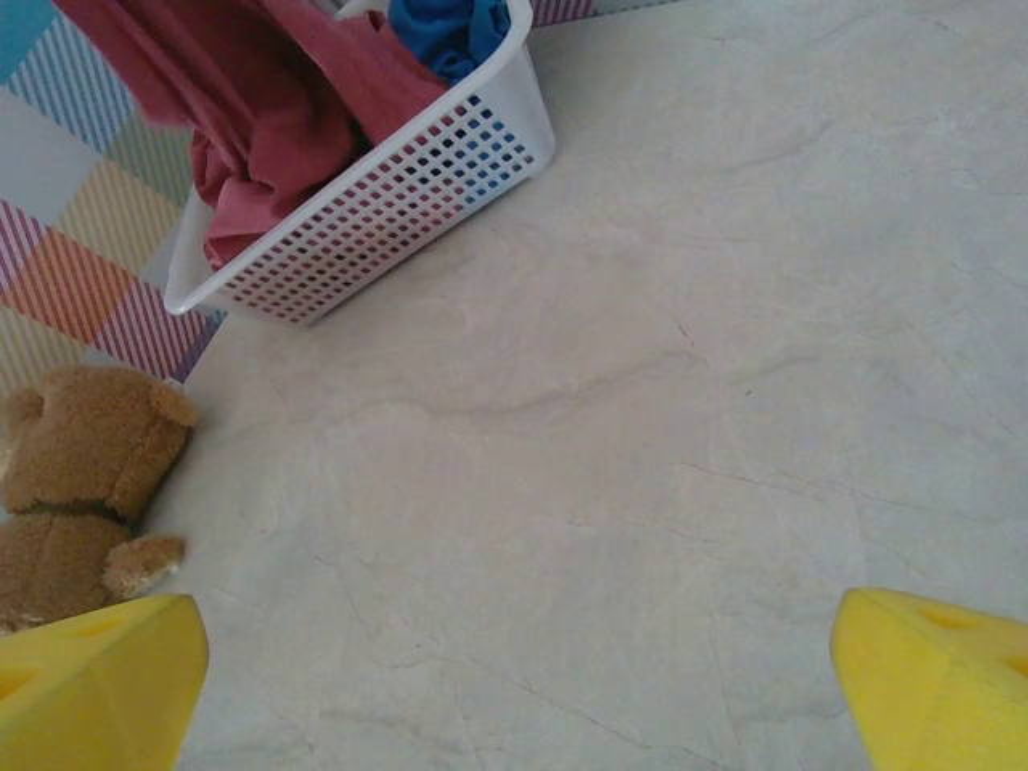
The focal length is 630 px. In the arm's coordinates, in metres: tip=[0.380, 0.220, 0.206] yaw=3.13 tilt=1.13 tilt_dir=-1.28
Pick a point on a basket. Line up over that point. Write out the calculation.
Basket: pixel (484, 137)
Going straight down, the gripper lands at: (796, 729)
Offset right in the picture ≈ -0.095 m
Offset up in the picture ≈ 0.336 m
Picture right, in the arm's axes = (cos(yaw), sin(yaw)) = (cos(3.13), sin(3.13)) = (-1.000, 0.012)
Picture up, in the arm's axes = (-sin(yaw), cos(yaw)) = (-0.012, -1.000)
Move = offset right × picture right + offset up × picture up = -0.095 × (-1.000, 0.012) + 0.336 × (-0.012, -1.000) = (0.091, -0.337) m
Goal = tip + move = (0.380, 0.220) + (0.091, -0.337) = (0.471, -0.117) m
Distance to move = √(0.091² + (-0.337)²) = 0.349 m
Already lined up (within 0.02 m)? 0.349 ≥ 0.02, so no
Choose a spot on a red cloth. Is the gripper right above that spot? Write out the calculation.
Red cloth: pixel (286, 92)
Going straight down, the gripper lands at: (796, 729)
Offset right in the picture ≈ -0.205 m
Offset up in the picture ≈ 0.379 m
Picture right, in the arm's axes = (cos(yaw), sin(yaw)) = (cos(3.13), sin(3.13)) = (-1.000, 0.012)
Picture up, in the arm's axes = (-sin(yaw), cos(yaw)) = (-0.012, -1.000)
Move = offset right × picture right + offset up × picture up = -0.205 × (-1.000, 0.012) + 0.379 × (-0.012, -1.000) = (0.200, -0.381) m
Goal = tip + move = (0.380, 0.220) + (0.200, -0.381) = (0.580, -0.161) m
Distance to move = √(0.200² + (-0.381)²) = 0.430 m
Lined up (within 0.02 m)? 0.430 ≥ 0.02, so no
